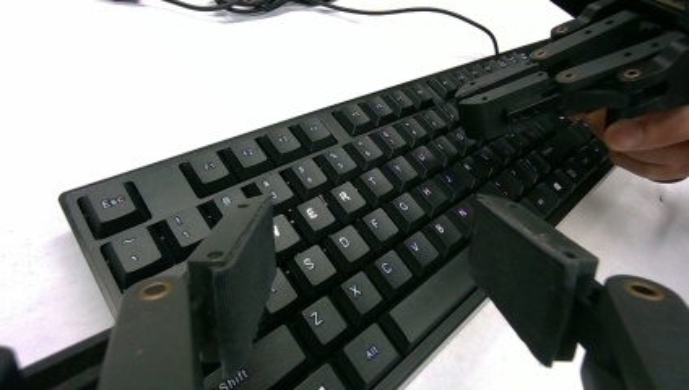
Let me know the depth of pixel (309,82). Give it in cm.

24 cm

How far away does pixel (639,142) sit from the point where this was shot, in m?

0.17 m

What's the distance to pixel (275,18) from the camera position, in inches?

11 in

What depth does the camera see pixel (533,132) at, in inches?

10 in

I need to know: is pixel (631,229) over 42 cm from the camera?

no

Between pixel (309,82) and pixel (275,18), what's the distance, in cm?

7 cm

